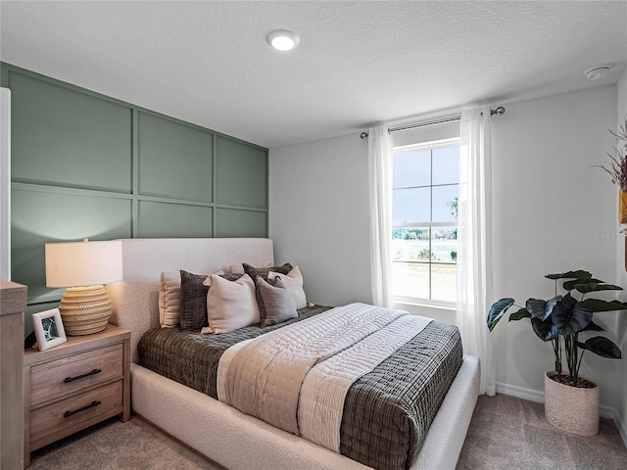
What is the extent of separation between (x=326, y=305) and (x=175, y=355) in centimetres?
187

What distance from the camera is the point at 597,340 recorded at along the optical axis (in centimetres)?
220

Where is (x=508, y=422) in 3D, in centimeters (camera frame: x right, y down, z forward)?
(140, 135, 238)

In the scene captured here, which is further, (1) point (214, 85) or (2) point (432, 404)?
(1) point (214, 85)

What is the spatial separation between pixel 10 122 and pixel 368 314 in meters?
2.80

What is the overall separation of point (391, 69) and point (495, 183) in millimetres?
1389

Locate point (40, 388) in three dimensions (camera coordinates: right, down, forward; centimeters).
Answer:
(-161, 90, 195)

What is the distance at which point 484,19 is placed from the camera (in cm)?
171

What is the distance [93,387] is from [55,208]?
129 centimetres

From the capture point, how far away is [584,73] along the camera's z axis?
2.28 metres

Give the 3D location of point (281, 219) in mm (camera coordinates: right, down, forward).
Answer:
(-403, -192, 4195)

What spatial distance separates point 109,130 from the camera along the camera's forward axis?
2.70m

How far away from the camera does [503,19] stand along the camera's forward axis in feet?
5.61

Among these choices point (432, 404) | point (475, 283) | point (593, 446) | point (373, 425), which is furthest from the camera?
point (475, 283)

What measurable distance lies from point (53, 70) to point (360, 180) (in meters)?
2.68

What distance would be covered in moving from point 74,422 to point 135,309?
2.60ft

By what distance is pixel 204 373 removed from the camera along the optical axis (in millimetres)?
2109

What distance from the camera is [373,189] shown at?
133 inches

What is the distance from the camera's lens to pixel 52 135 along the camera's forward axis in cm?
239

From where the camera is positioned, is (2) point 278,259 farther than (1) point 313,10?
Yes

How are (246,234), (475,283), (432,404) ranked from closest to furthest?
1. (432,404)
2. (475,283)
3. (246,234)

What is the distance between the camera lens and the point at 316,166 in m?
3.90

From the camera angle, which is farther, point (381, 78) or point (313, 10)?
point (381, 78)
